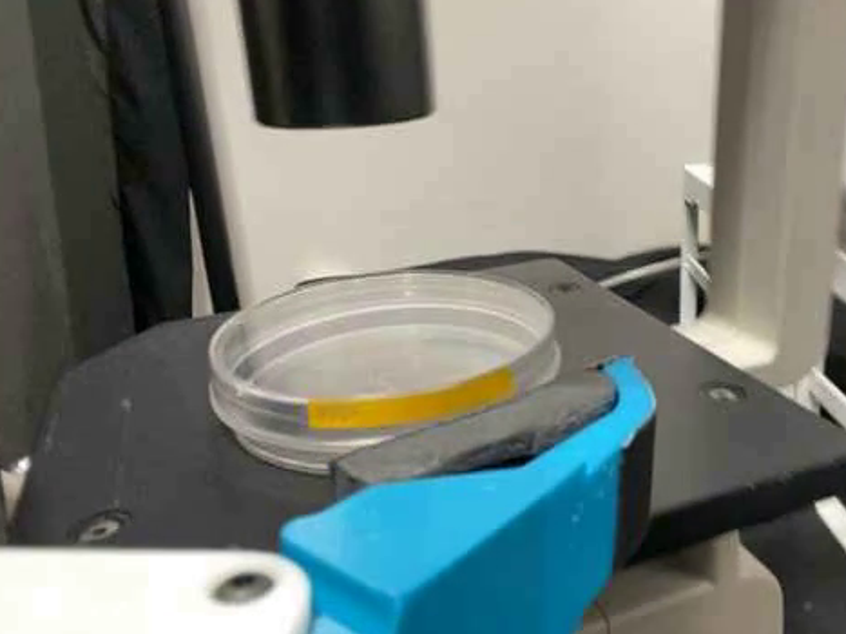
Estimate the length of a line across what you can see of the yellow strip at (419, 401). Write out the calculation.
Real size ≈ 5.0 cm
Edge pixels: (307, 421), (516, 385)
Size in pixels = √((516 - 307)² + (421 - 385)²) = 212 px
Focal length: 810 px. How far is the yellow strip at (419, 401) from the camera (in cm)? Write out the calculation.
Distance = focal length × real size / size in pixels = 810 × 5.0 / 212 = 19.1 cm
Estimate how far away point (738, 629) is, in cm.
23.6
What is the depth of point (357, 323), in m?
0.23
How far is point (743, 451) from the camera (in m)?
0.20
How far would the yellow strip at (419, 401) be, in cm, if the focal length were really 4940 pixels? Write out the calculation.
Distance = focal length × real size / size in pixels = 4940 × 5.0 / 212 = 116.5 cm
